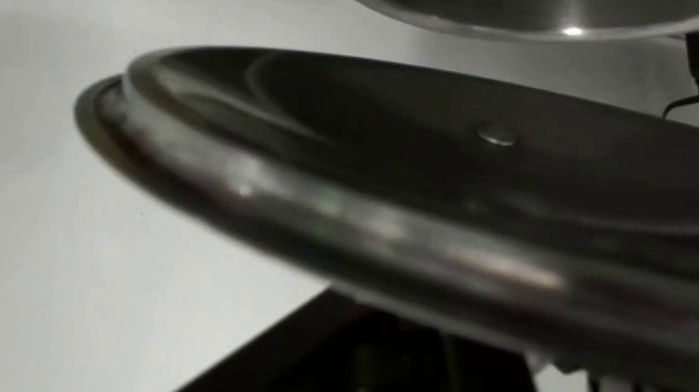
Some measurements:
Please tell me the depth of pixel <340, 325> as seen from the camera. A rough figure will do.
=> about 114 mm
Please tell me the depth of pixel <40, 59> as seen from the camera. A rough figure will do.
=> about 429 mm
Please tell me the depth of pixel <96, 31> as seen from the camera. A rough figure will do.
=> about 441 mm
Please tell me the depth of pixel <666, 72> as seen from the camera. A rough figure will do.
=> about 592 mm
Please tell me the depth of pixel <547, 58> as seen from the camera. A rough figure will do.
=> about 551 mm
